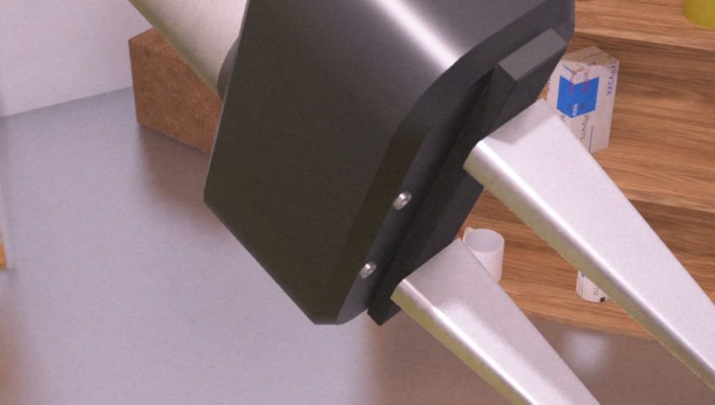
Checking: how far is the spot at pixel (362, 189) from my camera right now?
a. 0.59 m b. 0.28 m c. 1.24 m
b. 0.28 m
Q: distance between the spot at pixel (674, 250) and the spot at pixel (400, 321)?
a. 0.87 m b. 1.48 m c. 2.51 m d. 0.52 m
d. 0.52 m
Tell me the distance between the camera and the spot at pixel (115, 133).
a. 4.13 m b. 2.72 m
b. 2.72 m
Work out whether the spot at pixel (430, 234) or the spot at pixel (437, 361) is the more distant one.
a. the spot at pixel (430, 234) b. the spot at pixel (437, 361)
b. the spot at pixel (437, 361)
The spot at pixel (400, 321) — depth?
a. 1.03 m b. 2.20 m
b. 2.20 m
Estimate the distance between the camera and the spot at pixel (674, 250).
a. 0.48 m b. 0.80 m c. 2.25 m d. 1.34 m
c. 2.25 m
